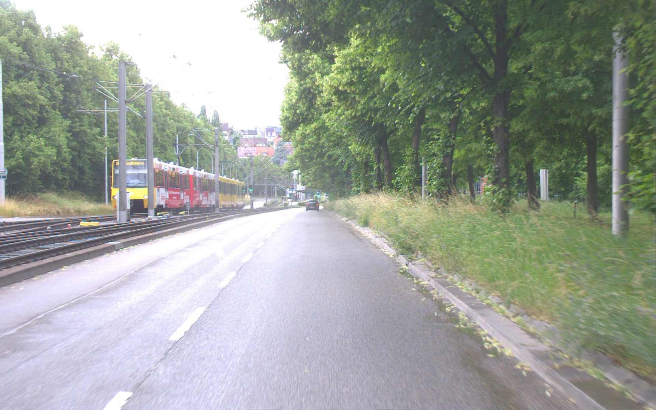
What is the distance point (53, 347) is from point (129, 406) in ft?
9.65

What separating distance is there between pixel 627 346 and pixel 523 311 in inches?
201

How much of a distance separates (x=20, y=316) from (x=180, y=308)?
209cm

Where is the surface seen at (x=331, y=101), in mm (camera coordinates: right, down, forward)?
(239, -4149, 49132)

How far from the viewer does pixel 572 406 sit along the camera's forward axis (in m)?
8.17

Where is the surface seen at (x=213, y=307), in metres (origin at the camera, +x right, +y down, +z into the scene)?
(-1.41, 1.33, 14.67)

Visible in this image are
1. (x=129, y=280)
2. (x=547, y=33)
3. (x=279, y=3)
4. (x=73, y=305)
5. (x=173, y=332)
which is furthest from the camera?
(x=279, y=3)

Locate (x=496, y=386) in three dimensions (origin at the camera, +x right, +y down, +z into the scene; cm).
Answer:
(132, 143, 906)

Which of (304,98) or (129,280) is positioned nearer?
(129,280)

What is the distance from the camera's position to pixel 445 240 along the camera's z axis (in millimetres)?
19879

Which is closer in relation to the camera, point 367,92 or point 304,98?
point 367,92

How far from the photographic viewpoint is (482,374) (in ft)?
32.0

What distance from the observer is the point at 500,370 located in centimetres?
988

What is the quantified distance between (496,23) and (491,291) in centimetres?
860

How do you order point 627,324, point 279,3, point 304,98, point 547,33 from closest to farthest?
1. point 627,324
2. point 547,33
3. point 279,3
4. point 304,98

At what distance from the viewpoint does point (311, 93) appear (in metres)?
51.5

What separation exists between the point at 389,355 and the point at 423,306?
15.3ft

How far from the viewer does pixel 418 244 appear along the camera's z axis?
23534mm

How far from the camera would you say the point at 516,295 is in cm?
1359

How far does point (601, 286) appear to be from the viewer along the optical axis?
28.8 ft

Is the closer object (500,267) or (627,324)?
(627,324)

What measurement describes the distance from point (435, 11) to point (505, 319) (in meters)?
9.35

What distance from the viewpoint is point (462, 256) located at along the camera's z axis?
717 inches
